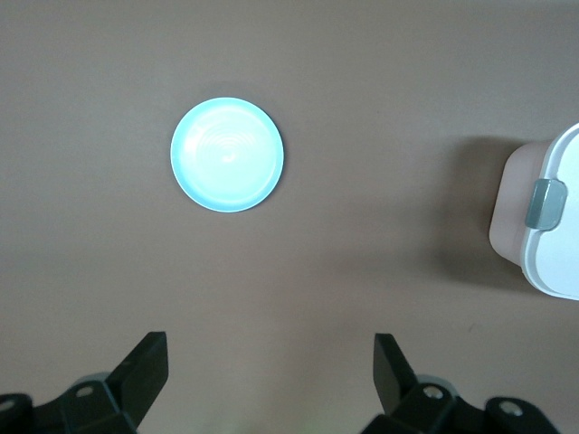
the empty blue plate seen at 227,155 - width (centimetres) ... 18.8
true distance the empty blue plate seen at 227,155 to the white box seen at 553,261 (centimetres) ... 49.5
